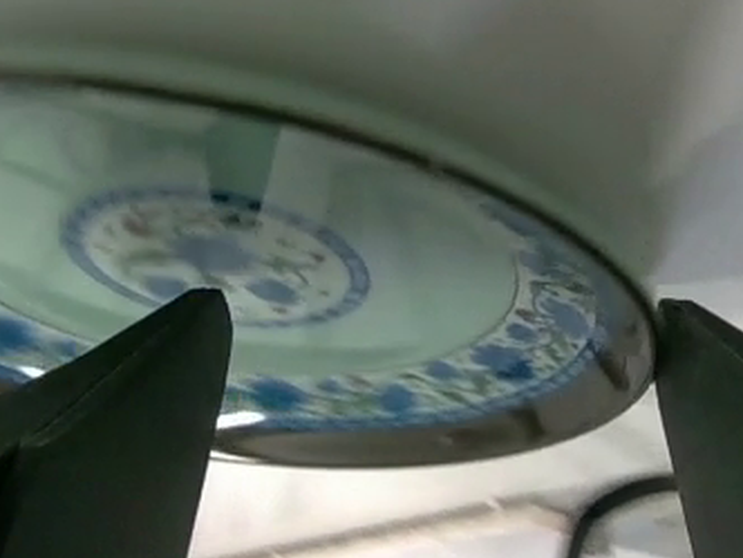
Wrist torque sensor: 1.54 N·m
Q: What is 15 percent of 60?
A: It is 9.
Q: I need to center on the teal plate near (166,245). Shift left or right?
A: left
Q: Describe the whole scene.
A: A shiny pale green plate with blue flowers around its rim and in a round design at its centre fills much of the view. Two dark gripper fingers come in from the left and right edges. Behind it are pale, blurry surfaces, with a dark, curved, cable-like thing near the bottom right.
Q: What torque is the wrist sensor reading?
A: The wrist torque sensor reads 1.54 N·m.
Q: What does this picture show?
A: It is a slightly blurry close-up of a pale green plate with a blue floral pattern, seen between two dark gripper fingers.
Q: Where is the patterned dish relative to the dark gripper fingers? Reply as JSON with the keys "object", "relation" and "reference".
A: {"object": "patterned dish", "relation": "next to", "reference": "dark gripper fingers"}
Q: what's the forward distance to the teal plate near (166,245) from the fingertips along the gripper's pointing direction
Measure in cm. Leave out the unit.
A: 0.7
